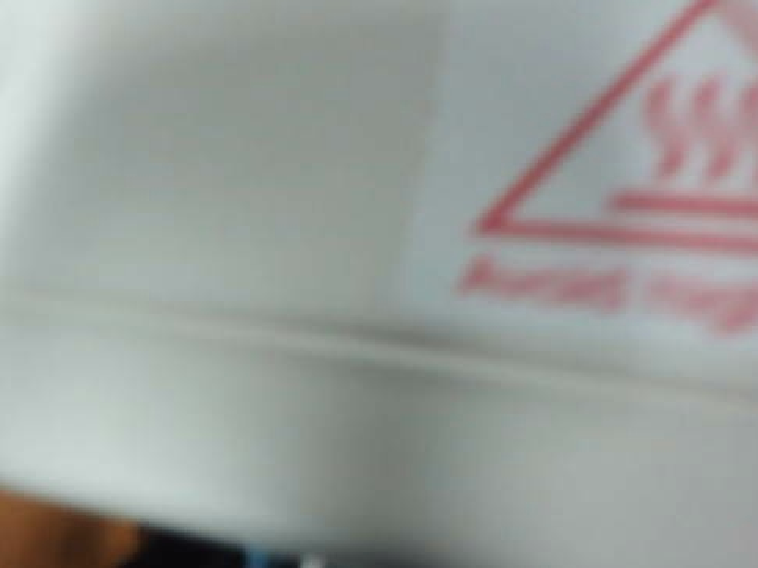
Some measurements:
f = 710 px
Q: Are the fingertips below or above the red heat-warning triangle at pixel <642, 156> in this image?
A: below
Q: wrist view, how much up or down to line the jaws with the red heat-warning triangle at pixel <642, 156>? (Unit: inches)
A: up 2.5 in
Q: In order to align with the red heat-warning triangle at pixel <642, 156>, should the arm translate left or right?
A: right
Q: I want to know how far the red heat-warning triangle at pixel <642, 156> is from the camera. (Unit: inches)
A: 3.7 in
